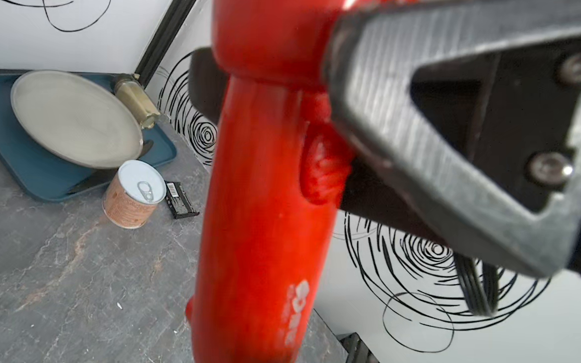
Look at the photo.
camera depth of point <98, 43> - 60.6 centimeters
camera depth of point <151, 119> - 61.5 centimeters
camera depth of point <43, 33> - 50.1 centimeters
